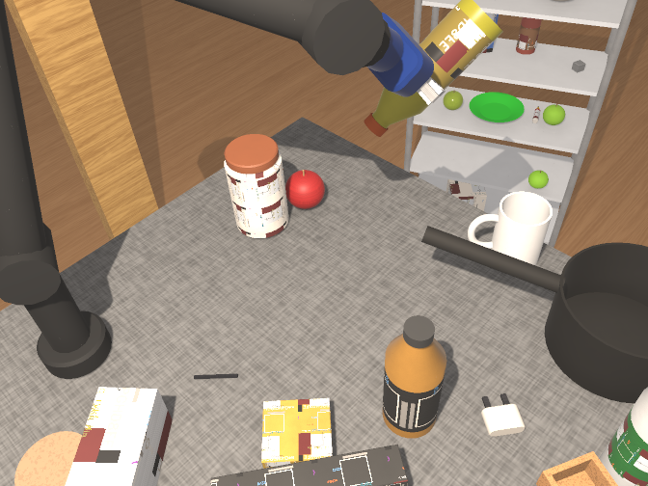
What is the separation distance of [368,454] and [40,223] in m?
0.423

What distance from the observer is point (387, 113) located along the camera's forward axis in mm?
744

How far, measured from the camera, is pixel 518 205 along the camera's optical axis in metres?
0.848

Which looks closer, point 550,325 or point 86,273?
point 550,325

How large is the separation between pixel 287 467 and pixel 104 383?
280 millimetres

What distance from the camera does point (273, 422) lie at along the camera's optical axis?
0.681 meters

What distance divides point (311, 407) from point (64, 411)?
310 mm

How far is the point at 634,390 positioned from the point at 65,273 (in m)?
0.772

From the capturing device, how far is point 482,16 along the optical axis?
0.672 m

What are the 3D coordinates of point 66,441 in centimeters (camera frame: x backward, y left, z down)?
(-70.3, 30.4, 23.4)

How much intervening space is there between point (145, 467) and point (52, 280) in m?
0.224

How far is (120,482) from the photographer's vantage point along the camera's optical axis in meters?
0.595

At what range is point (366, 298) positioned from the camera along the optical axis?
2.741 feet

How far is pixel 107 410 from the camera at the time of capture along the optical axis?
65.0cm

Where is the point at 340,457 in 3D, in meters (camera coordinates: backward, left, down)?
(-0.634, -0.018, 0.225)

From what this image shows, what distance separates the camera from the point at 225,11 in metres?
0.493

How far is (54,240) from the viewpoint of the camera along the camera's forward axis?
90.05 inches

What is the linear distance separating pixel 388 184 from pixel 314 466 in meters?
0.505

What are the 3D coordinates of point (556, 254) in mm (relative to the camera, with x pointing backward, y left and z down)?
(-876, -333, 16)
